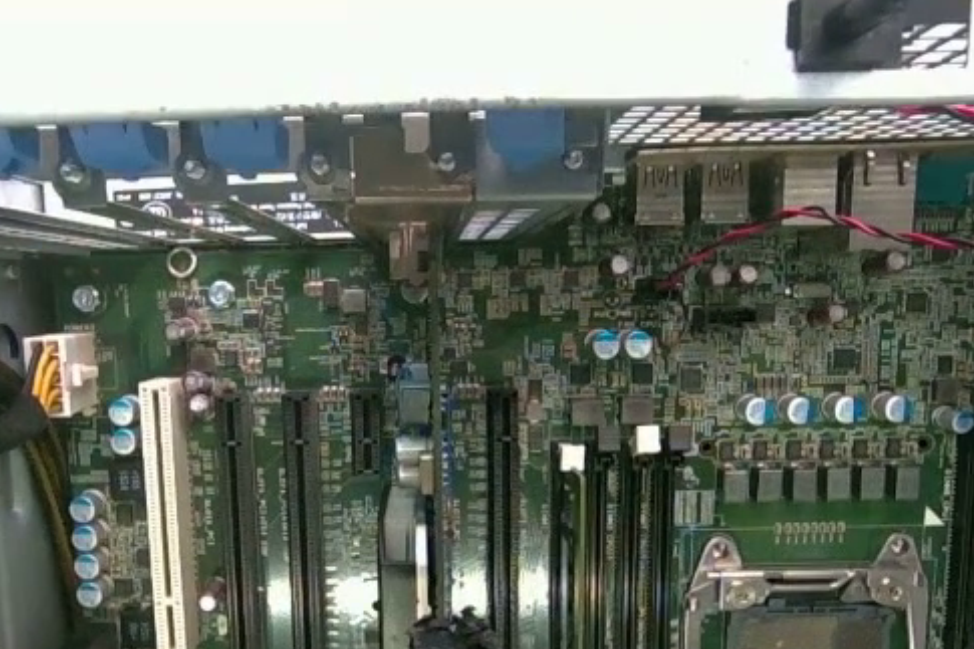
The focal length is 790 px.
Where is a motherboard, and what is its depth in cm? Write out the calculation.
Position in the image: (681, 489)
Endpoints: (68, 449), (954, 510)
Span in the image = sqrt((954 - 68)^2 + (510 - 449)^2) = 888 px
Physical span ≈ 27.5 cm
Depth = focal length * physical span / span in the image = 790 * 27.5 / 888 = 24.5 cm
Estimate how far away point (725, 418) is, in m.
0.24
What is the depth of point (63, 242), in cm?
19.6
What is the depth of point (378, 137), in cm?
12.5
